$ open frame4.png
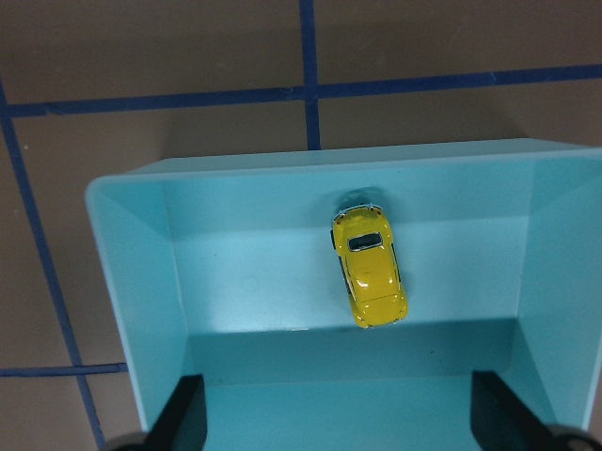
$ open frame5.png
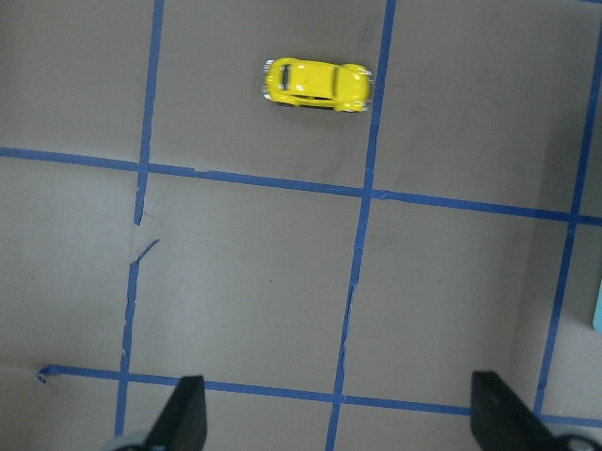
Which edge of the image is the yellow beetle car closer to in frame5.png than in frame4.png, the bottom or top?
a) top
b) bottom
a

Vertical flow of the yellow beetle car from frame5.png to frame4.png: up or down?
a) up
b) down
b

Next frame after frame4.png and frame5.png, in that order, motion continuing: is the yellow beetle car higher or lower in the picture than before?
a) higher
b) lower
a

